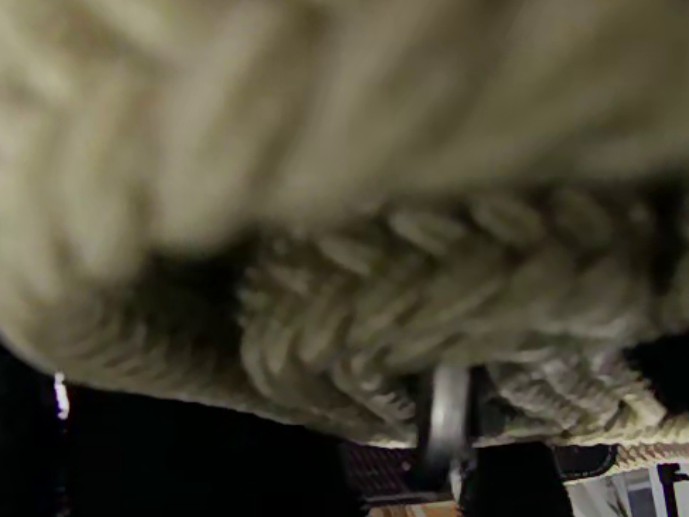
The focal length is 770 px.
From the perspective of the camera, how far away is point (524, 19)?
0.164 ft

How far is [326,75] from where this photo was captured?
0.170 feet

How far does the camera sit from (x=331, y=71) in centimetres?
5.2

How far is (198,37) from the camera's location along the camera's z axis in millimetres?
52

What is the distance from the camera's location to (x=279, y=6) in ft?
0.167

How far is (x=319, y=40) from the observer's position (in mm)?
51
